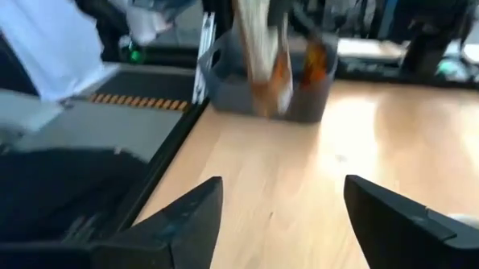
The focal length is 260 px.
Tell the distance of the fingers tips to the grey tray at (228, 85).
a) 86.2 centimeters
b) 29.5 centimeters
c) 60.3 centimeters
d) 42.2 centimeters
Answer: b) 29.5 centimeters
